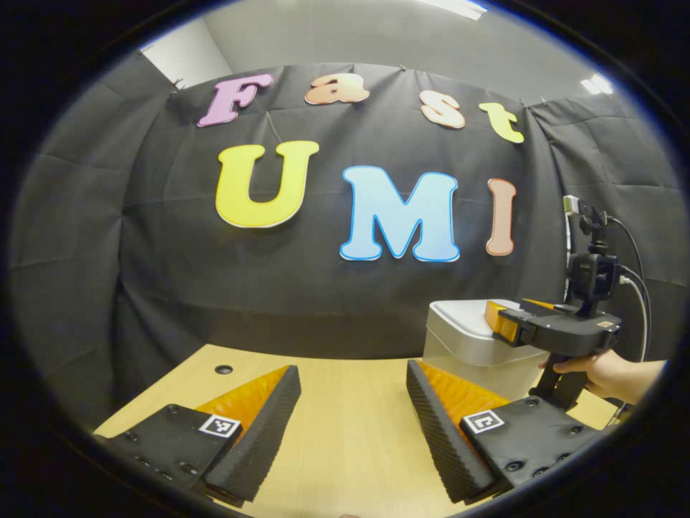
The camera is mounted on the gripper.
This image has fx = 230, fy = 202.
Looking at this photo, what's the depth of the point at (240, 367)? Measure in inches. Estimated at 24 inches.
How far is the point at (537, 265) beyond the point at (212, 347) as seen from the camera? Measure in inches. About 5 inches.
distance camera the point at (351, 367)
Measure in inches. 27 inches, roughly.
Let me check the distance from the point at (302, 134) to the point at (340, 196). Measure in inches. About 12 inches, straight-line.
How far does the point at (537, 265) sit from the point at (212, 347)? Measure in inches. The distance is about 59 inches.
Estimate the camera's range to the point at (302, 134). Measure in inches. 28 inches from the camera.
